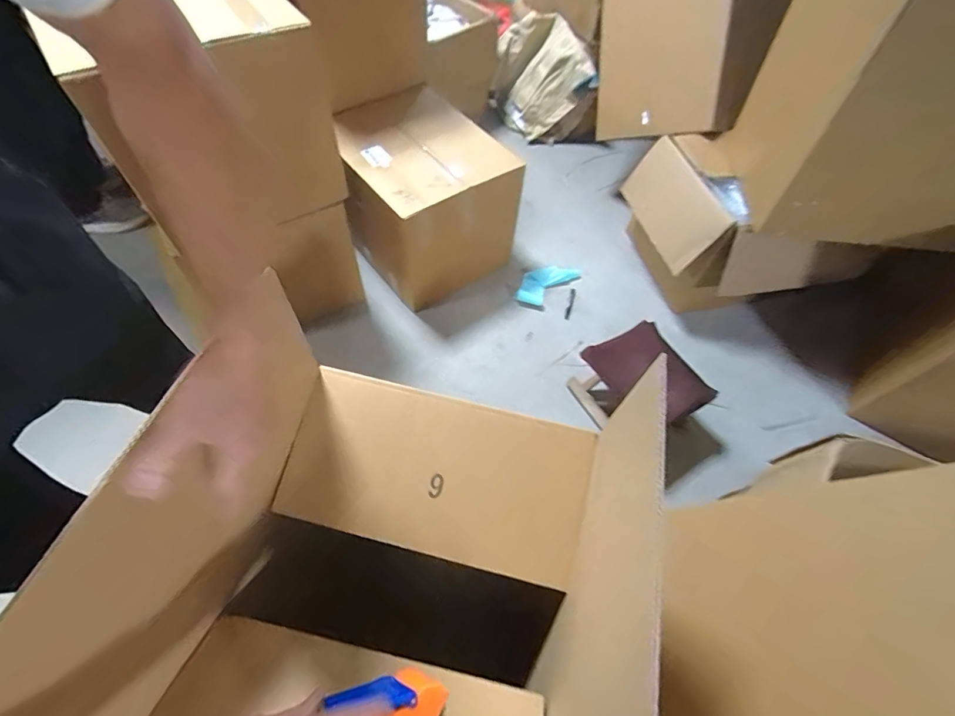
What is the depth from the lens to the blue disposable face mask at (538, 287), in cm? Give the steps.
Edges: (522, 304), (569, 268)
Physical size parallel to the image plane ≈ 20.8 cm
Apparent size = √((569 - 522)² + (304 - 268)²) = 59 px
Focal length ≈ 440 px
Distance = focal length · physical size / apparent size = 440 · 20.8 / 59 = 155.1 cm
